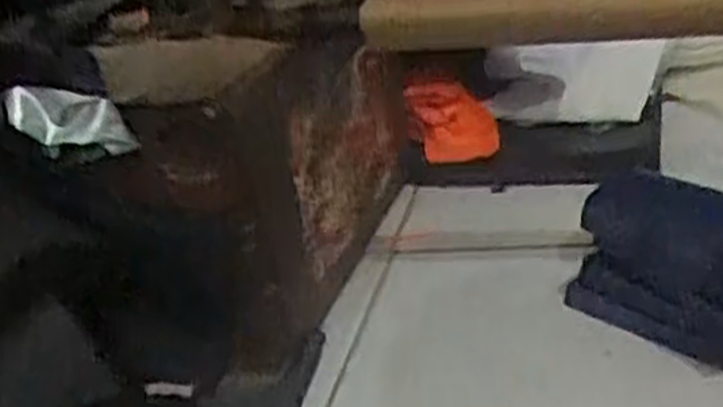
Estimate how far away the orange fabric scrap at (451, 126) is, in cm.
106.9
